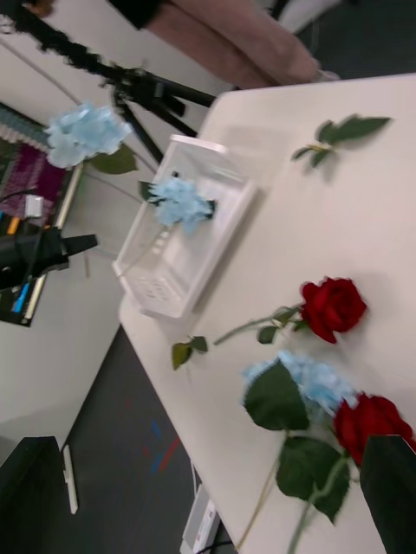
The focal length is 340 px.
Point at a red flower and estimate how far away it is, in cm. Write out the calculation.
Position in the image: (328, 306)
Edges: (307, 324), (354, 284)
Apparent size = √((354 − 307)² + (324 − 284)²) = 62 px
Physical size ≈ 7.8 cm
Distance = focal length × physical size / apparent size = 340 × 7.8 / 62 = 42.8 cm
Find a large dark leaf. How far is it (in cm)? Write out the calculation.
Position in the image: (275, 399)
Edges: (259, 377), (291, 430)
Apparent size = √((291 − 259)² + (430 − 377)²) = 62 px
Physical size ≈ 7.4 cm
Distance = focal length × physical size / apparent size = 340 × 7.4 / 62 = 40.6 cm
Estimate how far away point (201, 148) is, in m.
0.699
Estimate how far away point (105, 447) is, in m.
2.487
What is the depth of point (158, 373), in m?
0.799
